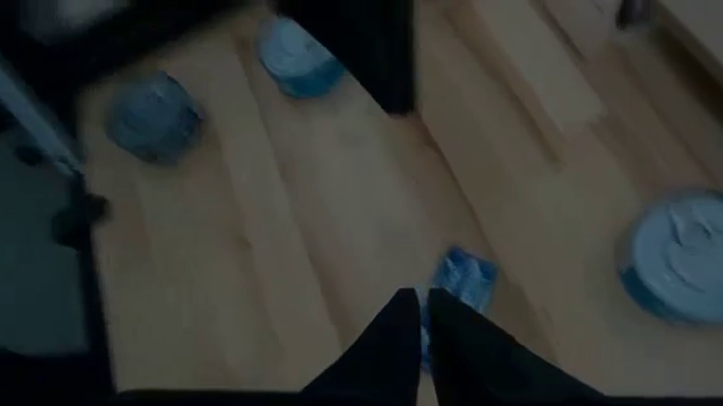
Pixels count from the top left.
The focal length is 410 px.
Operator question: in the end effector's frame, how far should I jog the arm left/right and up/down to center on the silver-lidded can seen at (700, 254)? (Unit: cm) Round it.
To center the silver-lidded can seen at (700, 254) on the tool axis, the gripper moves 19 cm right and 5 cm down.

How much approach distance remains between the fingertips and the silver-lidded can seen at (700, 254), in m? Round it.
The silver-lidded can seen at (700, 254) is 0.14 m ahead.

